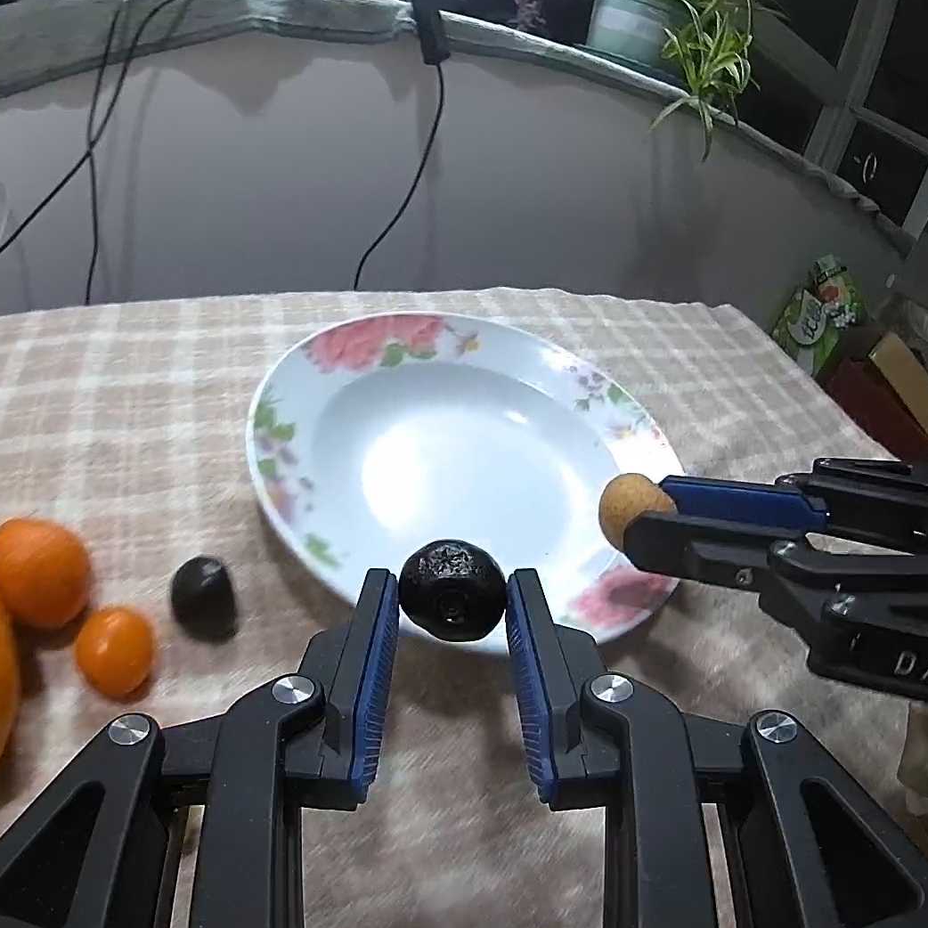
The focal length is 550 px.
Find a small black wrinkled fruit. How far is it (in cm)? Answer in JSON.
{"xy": [452, 589], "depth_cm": 11.8}
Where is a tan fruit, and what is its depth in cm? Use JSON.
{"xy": [622, 508], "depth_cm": 16.4}
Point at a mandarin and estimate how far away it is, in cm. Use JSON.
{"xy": [36, 571], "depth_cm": 12.7}
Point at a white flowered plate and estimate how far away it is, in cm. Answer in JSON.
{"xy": [464, 353], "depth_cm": 27.2}
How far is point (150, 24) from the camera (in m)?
0.267
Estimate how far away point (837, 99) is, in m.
1.297
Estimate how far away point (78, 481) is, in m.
0.184
